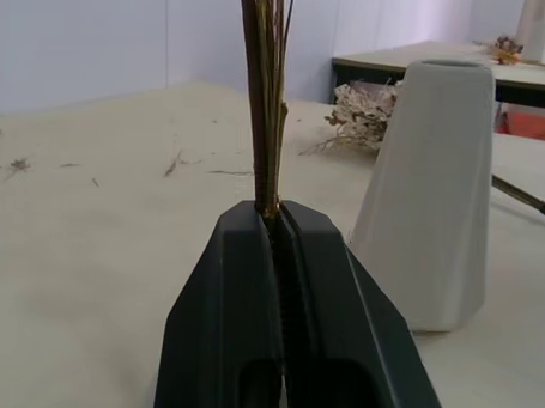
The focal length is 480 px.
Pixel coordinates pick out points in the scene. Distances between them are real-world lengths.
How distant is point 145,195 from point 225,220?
1.128 feet

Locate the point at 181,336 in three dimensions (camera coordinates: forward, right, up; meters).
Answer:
(0.063, -0.012, -0.018)

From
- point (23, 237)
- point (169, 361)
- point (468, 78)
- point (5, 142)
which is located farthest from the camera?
point (5, 142)

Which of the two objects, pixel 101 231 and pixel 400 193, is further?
pixel 101 231

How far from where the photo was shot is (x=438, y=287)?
247mm

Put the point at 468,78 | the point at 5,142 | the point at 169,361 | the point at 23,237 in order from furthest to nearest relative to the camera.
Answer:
the point at 5,142 > the point at 23,237 > the point at 468,78 > the point at 169,361

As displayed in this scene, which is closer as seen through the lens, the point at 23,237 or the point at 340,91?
the point at 23,237

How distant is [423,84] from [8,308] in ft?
0.830

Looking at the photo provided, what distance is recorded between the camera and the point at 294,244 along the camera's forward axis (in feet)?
0.247

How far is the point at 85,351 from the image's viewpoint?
0.768 ft

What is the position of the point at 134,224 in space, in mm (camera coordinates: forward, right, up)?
(359, -106, -16)

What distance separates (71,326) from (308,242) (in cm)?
21.7

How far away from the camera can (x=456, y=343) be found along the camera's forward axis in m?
0.256

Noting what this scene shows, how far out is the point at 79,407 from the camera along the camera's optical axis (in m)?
0.204

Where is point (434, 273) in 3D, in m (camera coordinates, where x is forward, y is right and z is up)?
(0.246, 0.081, -0.035)

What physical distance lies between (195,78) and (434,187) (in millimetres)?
747

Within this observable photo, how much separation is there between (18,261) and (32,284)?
31 millimetres

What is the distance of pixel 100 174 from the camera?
0.443m

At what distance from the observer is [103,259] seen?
31.2cm

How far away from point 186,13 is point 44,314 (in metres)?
0.711

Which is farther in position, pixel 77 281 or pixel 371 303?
pixel 77 281

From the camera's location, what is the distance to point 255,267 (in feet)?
0.228

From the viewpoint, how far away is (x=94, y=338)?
243mm
